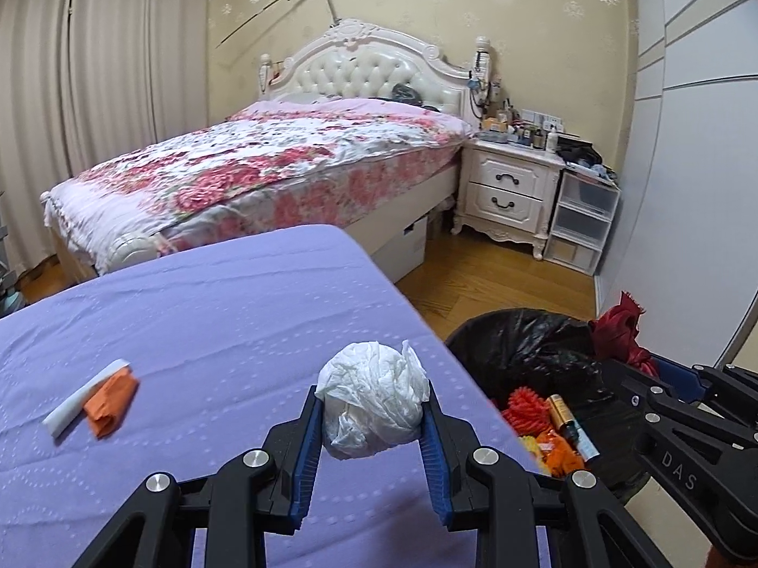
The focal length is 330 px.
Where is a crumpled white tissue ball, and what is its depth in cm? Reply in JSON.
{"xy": [373, 401], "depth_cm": 10.2}
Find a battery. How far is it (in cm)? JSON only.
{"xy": [572, 423], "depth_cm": 33.8}
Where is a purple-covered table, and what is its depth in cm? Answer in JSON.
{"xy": [175, 327], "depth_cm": 25.6}
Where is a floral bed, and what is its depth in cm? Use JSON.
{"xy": [267, 176], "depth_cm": 67.2}
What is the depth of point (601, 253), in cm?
146.1
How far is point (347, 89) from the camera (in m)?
1.962
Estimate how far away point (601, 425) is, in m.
0.316
